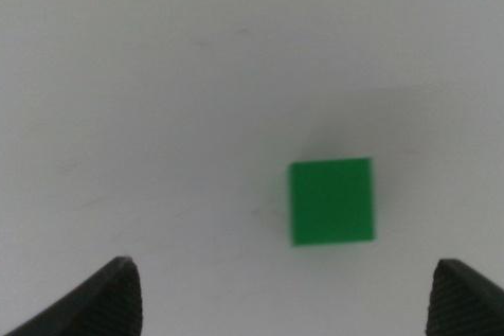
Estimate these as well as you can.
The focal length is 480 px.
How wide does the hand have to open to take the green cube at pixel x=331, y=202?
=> Roughly 2 inches.
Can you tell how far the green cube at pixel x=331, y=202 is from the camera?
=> Estimated at 12 inches.
